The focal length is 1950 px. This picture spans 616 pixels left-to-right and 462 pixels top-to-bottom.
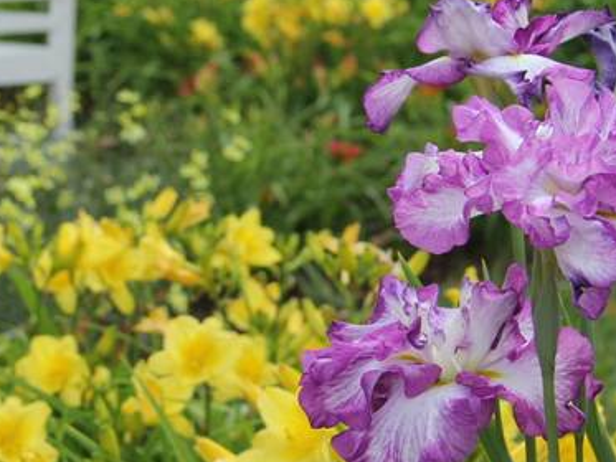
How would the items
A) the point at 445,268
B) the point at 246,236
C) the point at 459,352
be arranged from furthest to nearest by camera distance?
the point at 445,268 → the point at 246,236 → the point at 459,352

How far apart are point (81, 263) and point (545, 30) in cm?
107

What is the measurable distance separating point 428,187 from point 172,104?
4047 mm

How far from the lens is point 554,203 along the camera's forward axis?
1109mm

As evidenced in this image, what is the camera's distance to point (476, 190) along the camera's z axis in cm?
112

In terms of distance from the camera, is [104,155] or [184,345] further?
[104,155]

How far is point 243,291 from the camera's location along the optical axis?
7.69 feet

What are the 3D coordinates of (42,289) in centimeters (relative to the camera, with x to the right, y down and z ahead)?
(-31, 7, 229)

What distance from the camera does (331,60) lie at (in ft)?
18.1

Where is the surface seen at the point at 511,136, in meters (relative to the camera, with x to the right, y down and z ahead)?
(0.12, -0.06, 1.15)

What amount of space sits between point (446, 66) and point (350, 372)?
0.71 feet

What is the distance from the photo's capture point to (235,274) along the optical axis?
2.40 metres

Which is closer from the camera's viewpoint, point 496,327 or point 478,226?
point 496,327

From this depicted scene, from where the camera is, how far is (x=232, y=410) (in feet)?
7.69

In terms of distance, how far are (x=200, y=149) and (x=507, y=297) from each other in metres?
3.38

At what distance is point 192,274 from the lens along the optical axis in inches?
89.7

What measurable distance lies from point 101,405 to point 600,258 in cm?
118

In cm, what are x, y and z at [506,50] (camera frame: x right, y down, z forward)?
(13, -12, 127)

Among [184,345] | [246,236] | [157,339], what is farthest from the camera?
[157,339]

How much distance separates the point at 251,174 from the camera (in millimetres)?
4498

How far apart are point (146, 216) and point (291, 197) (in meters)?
1.93

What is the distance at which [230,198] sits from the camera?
4455mm

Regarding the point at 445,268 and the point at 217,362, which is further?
the point at 445,268
